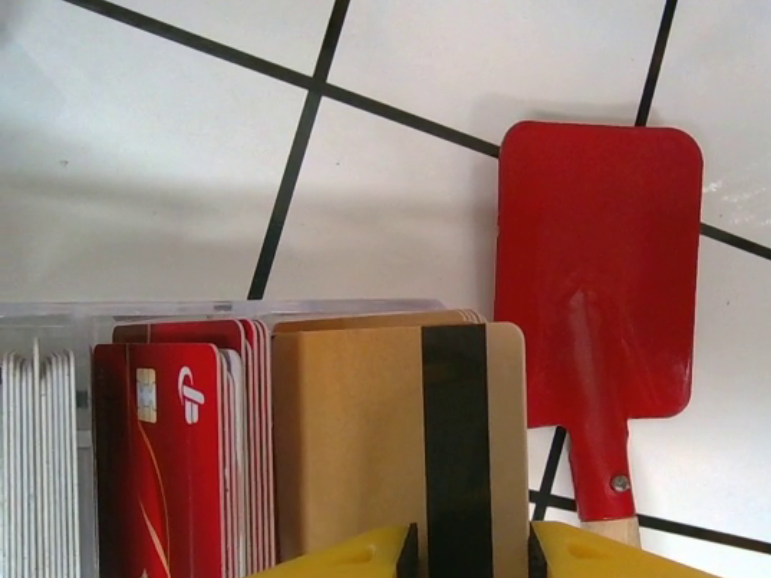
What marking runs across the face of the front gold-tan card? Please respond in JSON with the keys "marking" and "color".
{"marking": "stripe", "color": "black"}
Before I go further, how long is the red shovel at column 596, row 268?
11.7 centimeters
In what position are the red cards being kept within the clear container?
The red cards are standing upright in a stack.
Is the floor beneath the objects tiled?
Yes, it is tiled.
